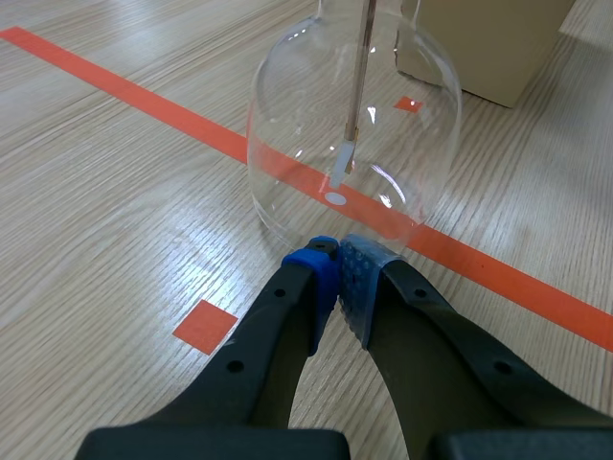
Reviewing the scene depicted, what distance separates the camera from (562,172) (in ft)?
0.787

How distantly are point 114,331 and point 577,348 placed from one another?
0.666 feet

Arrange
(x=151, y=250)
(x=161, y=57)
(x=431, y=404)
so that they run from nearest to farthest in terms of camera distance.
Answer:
(x=431, y=404)
(x=151, y=250)
(x=161, y=57)

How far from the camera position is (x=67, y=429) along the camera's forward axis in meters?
0.137

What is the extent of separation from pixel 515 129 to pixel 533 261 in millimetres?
118

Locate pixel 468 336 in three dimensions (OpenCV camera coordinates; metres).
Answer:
(0.036, 0.023, 0.086)

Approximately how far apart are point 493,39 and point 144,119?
245mm

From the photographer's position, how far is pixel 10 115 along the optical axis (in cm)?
24.7

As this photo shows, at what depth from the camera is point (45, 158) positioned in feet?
0.732

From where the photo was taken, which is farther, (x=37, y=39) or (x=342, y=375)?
(x=37, y=39)

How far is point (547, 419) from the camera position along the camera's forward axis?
0.207 ft

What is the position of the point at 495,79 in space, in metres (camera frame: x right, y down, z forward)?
(0.137, -0.116, 0.273)

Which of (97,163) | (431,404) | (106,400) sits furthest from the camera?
(97,163)

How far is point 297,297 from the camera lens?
0.104 metres

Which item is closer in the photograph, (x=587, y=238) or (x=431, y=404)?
(x=431, y=404)

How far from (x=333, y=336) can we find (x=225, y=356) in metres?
0.088

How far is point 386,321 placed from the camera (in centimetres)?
11.6

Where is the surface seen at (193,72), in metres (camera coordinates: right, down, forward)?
(-0.090, -0.129, 0.291)

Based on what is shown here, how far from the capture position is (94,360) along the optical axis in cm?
15.2

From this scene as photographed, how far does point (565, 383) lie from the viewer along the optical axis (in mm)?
156

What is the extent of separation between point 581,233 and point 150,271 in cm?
23.0

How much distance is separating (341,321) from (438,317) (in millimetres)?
79

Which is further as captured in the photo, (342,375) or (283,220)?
(283,220)
